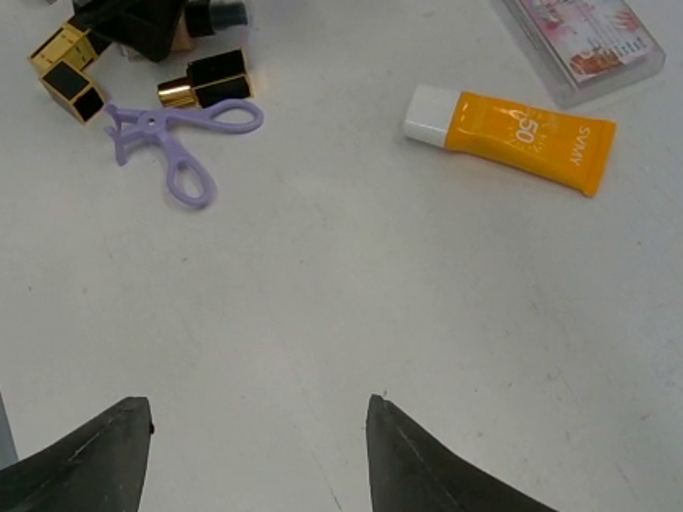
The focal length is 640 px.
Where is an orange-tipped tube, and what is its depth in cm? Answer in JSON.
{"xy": [562, 148], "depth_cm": 35.5}
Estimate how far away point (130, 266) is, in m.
0.40
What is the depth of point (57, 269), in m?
0.40
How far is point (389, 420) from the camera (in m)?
0.13
